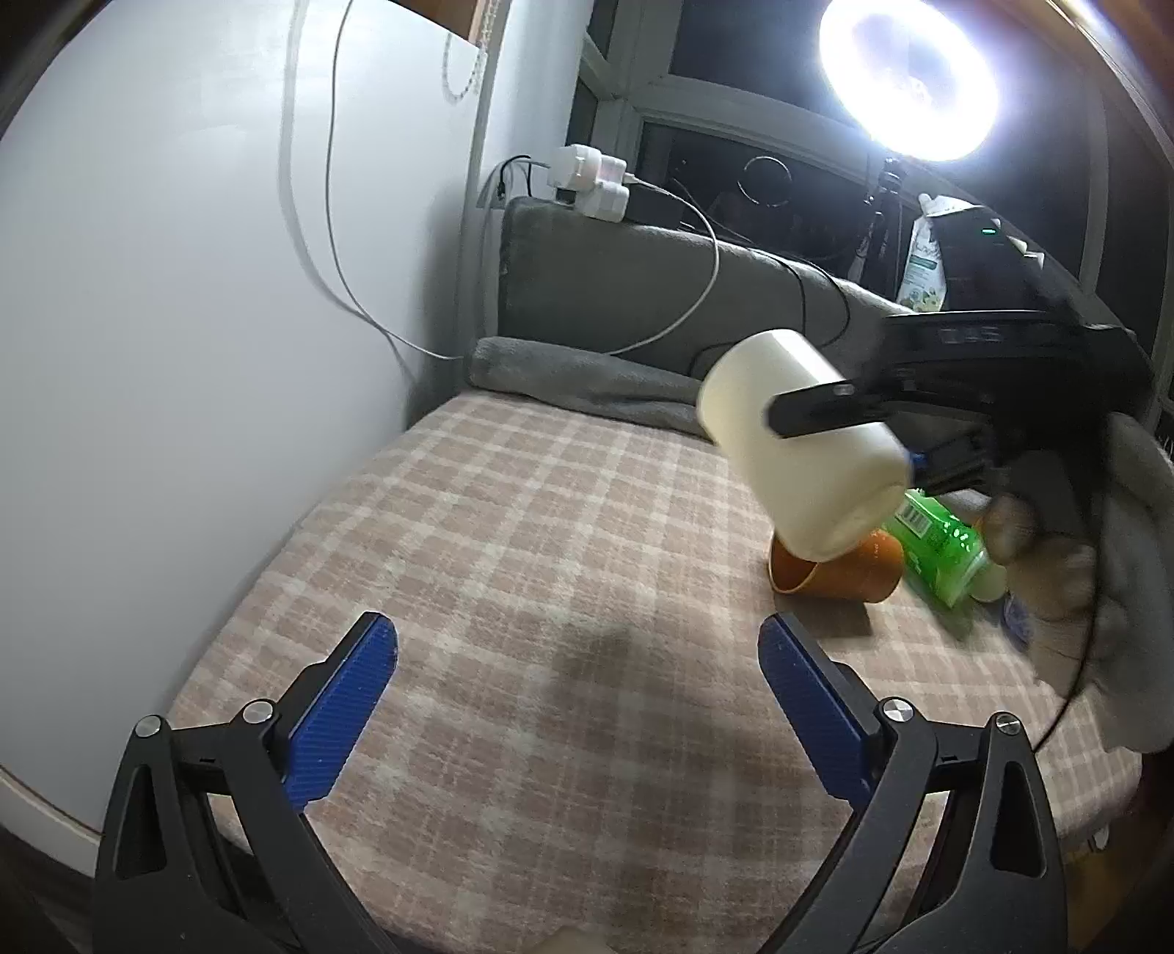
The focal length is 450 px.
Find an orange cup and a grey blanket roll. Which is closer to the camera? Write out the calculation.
Orange cup: pixel (870, 571), depth ≈ 24.3 cm
Grey blanket roll: pixel (560, 376), depth ≈ 43.4 cm
Depths: 24.3 < 43.4
Closer to the camera: orange cup
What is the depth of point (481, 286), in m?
0.459
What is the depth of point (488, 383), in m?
0.445
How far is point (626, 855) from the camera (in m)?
0.134
